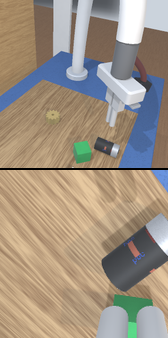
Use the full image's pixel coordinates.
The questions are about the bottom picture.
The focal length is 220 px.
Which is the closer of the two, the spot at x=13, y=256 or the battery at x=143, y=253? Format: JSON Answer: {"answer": "battery at x=143, y=253"}
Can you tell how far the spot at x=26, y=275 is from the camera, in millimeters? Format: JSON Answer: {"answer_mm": 216}
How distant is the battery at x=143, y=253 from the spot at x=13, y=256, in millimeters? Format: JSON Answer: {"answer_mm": 117}
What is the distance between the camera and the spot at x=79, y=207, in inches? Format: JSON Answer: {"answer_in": 7.2}
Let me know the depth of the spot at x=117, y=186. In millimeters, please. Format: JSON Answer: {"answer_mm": 169}
